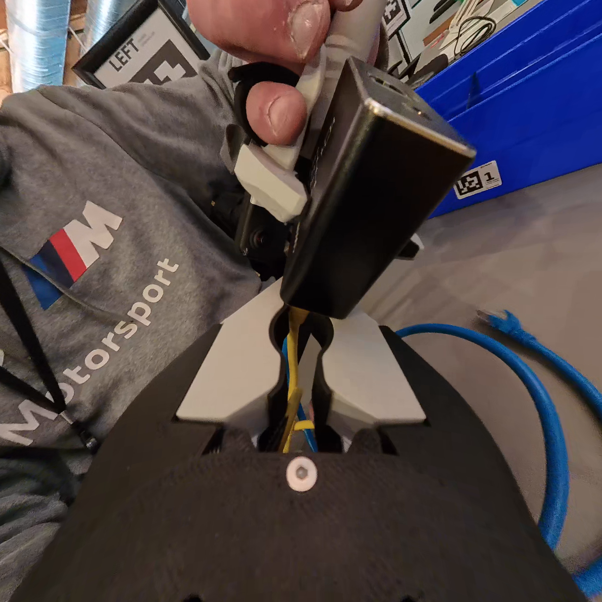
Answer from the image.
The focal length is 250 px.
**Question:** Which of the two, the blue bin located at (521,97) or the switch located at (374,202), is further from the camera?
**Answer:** the blue bin

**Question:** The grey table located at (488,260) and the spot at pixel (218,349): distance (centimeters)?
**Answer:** approx. 25.7 cm

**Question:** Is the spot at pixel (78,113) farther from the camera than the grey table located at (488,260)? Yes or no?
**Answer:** yes

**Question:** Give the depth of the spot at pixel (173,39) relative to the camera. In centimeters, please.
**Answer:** approx. 55.0 cm

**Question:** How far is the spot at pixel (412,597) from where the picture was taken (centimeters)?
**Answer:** approx. 3.7 cm

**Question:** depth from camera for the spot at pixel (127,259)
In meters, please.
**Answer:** approx. 0.309 m

